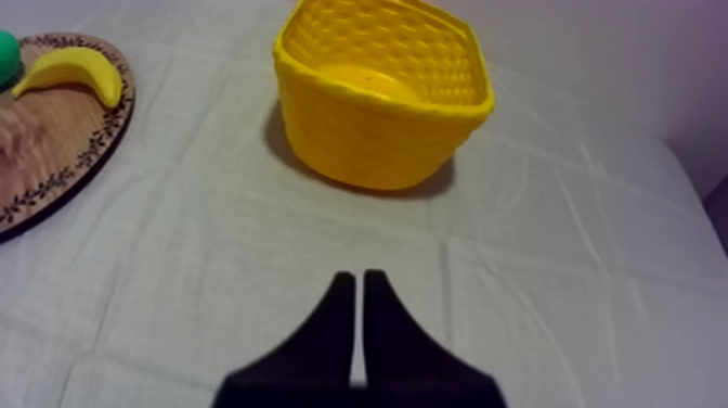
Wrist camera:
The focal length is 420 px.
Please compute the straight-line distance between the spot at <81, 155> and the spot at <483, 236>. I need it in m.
Approximately 0.353 metres.
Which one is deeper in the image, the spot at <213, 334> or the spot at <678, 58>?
The spot at <678, 58> is deeper.
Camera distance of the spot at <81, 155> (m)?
Roughly 0.279 metres.
